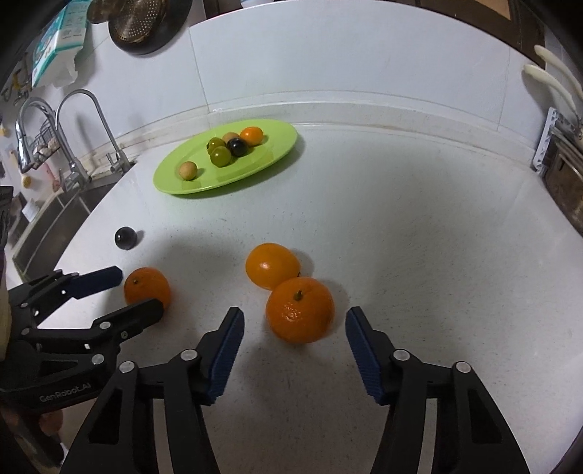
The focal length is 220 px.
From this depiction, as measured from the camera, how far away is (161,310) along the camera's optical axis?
0.130 metres

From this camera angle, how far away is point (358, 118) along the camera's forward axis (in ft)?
1.077

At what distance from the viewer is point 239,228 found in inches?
8.07

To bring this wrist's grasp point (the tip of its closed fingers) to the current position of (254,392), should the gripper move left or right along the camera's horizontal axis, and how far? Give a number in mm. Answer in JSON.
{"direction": "left", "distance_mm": 26}

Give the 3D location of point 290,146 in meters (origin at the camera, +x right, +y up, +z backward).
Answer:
(-0.004, 0.129, -0.258)

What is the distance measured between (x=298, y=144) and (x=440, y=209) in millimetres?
215

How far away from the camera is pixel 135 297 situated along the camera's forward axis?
5.23 inches

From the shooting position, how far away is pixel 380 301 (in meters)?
0.145

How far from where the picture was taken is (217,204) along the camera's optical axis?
23.3cm

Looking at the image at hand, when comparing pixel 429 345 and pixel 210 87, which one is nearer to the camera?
pixel 429 345

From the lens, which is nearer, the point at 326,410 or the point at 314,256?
the point at 326,410

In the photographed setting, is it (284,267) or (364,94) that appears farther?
(364,94)

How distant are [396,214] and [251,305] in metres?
0.151

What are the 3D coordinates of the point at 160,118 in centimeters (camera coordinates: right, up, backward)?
(-30.8, 30.3, -38.3)

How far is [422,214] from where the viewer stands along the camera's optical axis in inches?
7.55

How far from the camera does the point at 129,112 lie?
36.4 centimetres

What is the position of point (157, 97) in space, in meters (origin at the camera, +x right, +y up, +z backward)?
(-0.301, 0.336, -0.340)

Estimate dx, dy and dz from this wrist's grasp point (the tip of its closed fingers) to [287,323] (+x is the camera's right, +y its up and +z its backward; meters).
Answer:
(-0.005, -0.002, 0.015)

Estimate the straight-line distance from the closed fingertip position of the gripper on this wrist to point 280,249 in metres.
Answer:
0.043

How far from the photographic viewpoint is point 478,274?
0.144 m

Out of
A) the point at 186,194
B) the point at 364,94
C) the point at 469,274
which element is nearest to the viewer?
the point at 469,274

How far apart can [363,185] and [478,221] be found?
138 mm

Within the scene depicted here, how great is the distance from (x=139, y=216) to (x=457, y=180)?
1.381 ft

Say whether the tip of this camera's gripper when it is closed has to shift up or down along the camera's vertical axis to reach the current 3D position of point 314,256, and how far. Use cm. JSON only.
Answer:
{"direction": "up", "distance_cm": 3.2}

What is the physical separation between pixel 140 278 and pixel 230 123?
0.354 meters

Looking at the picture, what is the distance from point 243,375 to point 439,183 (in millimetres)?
279

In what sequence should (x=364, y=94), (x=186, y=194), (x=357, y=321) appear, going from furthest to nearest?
1. (x=364, y=94)
2. (x=186, y=194)
3. (x=357, y=321)
